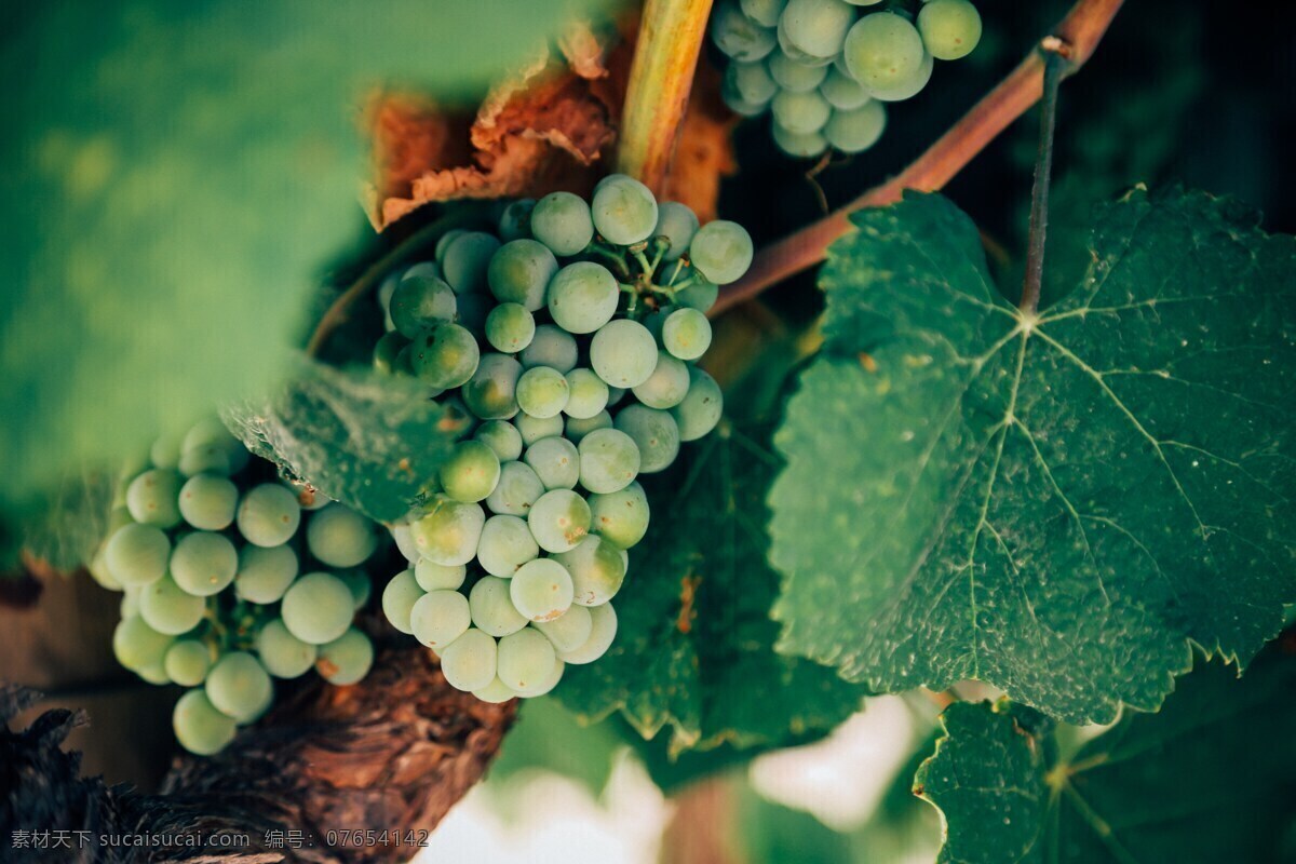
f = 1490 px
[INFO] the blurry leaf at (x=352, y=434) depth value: 276mm.
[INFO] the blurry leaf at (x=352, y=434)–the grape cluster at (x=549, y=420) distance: 44mm.
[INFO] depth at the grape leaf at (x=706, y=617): 382mm.
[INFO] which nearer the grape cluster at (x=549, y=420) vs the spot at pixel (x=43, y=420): The spot at pixel (x=43, y=420).
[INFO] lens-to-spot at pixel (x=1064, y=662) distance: 312mm.
